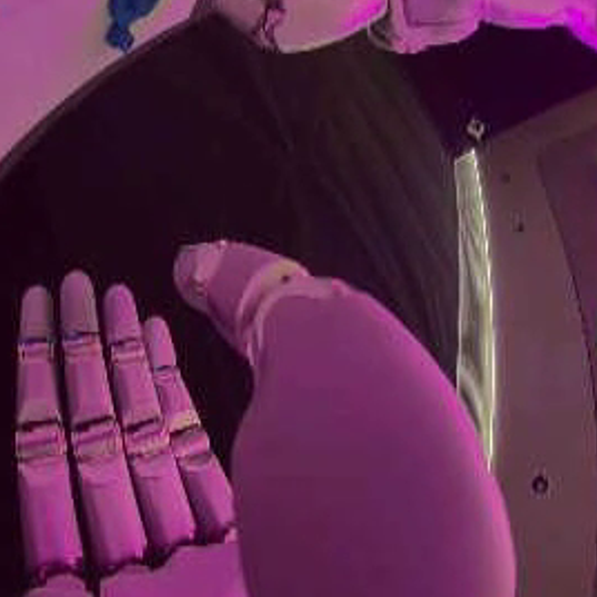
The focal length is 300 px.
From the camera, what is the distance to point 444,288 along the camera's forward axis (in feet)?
5.988

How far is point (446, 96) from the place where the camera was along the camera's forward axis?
2.336 m

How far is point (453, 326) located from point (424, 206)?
0.678 metres

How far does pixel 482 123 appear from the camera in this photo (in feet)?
7.570

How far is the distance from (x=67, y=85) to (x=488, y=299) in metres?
2.292

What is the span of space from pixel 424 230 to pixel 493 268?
75.9 centimetres

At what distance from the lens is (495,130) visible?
224.6 centimetres

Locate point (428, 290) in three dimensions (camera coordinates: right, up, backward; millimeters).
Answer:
(720, 50, -1596)

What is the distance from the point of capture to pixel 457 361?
6.278 feet

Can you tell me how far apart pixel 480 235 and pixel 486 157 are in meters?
0.666

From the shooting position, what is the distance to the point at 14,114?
0.143m

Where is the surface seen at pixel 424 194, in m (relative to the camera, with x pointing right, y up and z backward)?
(0.779, 0.525, -1.771)

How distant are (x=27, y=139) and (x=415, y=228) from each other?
1.620 m

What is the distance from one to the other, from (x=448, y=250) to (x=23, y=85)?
228.1cm

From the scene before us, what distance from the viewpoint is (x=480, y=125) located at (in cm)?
233.8

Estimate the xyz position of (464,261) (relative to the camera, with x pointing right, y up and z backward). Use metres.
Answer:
(1.317, 0.267, -2.224)

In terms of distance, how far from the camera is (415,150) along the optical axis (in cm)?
178.1

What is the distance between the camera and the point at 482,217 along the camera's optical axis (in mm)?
2209
